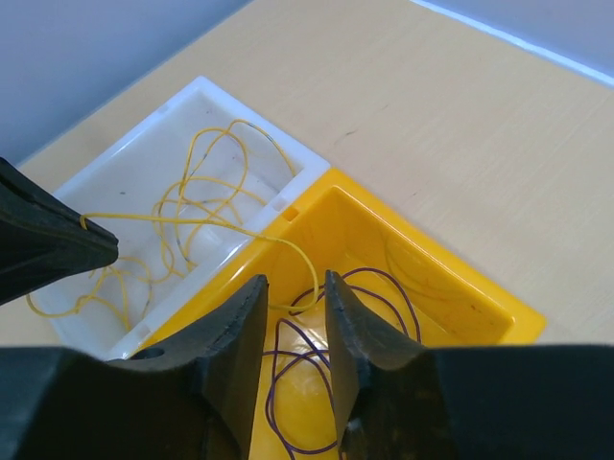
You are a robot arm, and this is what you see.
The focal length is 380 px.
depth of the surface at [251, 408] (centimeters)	9.0
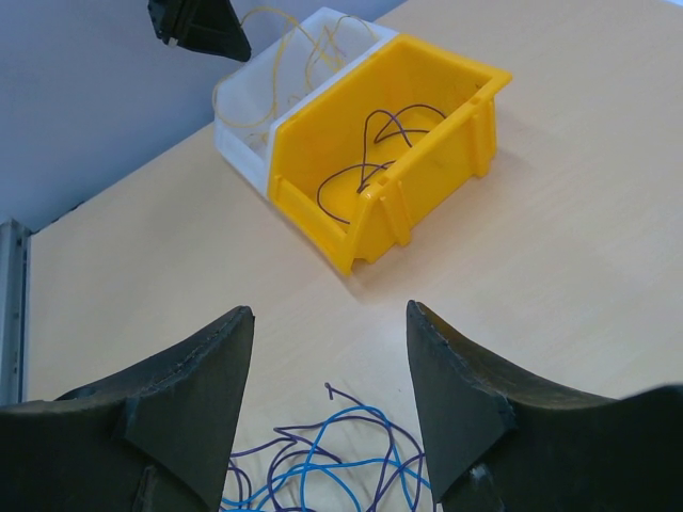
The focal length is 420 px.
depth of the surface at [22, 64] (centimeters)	44.7
